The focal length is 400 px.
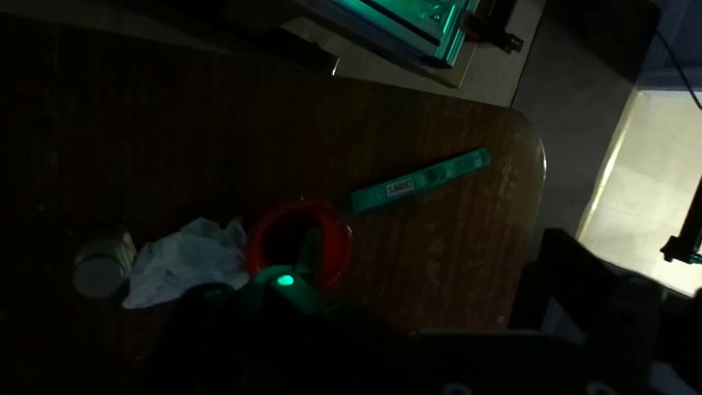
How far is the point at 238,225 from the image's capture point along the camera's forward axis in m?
0.533

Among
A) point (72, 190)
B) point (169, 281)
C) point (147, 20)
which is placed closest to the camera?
point (72, 190)

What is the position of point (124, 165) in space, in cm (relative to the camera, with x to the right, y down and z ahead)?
(-26.8, -3.9, 47.1)

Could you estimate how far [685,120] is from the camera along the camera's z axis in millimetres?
2049

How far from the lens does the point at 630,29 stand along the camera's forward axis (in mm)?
1766

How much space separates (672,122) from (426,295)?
80.37 inches

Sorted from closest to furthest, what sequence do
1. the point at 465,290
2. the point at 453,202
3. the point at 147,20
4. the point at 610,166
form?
the point at 453,202
the point at 465,290
the point at 147,20
the point at 610,166

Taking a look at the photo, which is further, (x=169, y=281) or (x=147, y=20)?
(x=147, y=20)

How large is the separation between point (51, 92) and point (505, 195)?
68.0cm

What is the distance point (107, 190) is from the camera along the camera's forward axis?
471 mm

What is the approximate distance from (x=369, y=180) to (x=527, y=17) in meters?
1.291

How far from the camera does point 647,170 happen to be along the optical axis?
81.51 inches

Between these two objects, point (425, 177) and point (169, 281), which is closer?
point (169, 281)

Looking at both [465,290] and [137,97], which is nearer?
[137,97]

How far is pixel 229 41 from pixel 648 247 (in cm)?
239.9

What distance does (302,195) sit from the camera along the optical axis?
1.879 ft

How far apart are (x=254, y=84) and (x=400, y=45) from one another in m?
0.224

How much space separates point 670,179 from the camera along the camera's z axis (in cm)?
215.5

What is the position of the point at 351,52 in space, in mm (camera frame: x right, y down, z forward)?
(-6, -456, 1251)

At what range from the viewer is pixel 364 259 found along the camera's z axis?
647 mm

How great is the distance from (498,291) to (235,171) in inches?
22.22

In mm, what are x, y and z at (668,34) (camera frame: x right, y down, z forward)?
(1418, -742, 1813)

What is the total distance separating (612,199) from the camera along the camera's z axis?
80.25 inches
